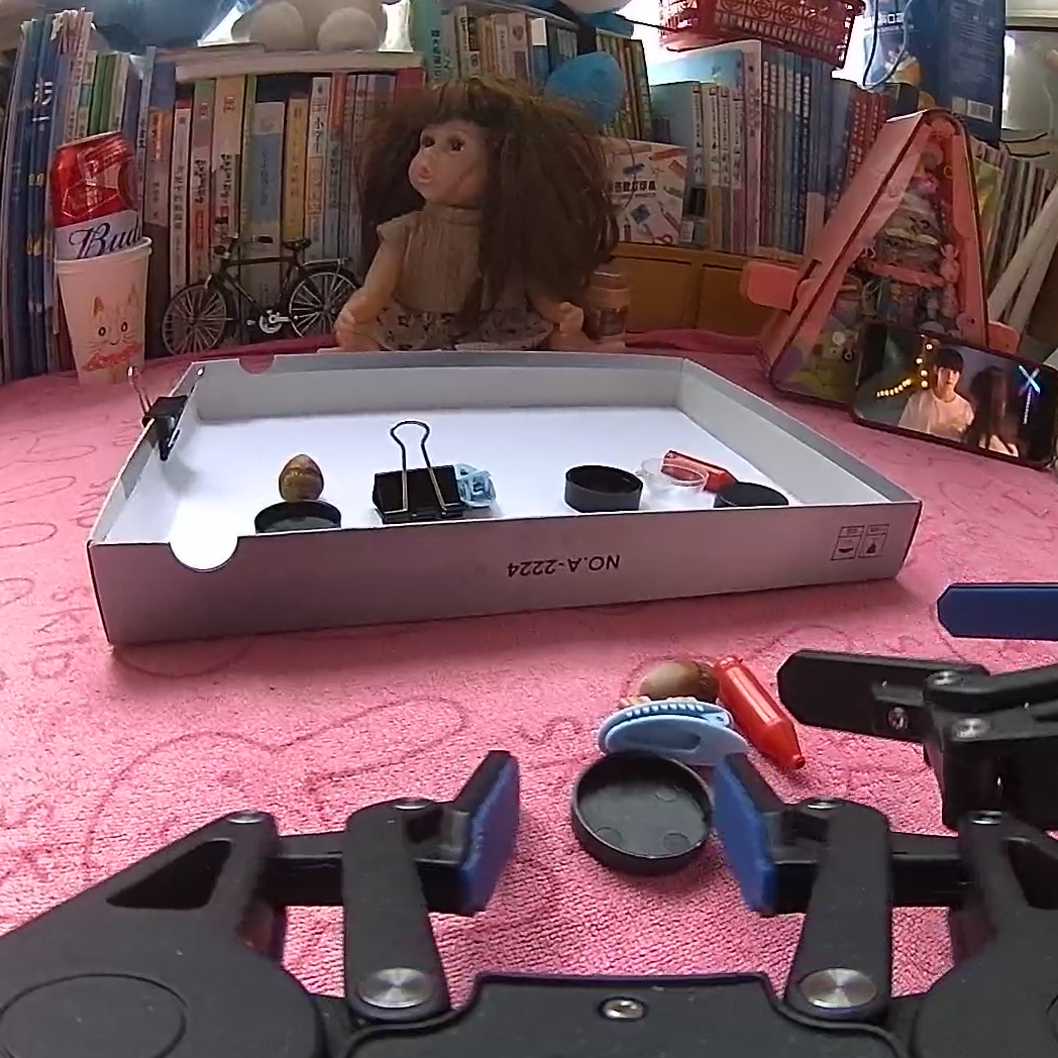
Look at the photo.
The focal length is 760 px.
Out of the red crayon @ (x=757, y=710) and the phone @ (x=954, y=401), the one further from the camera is the phone.
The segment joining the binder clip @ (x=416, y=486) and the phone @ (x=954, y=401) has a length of 39.9 cm.
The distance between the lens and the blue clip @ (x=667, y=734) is 17.7 cm.
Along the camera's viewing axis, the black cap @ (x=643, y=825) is 16.6 cm out.
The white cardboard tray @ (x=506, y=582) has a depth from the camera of 23.2 cm.
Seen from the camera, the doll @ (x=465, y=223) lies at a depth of 48.6 cm.
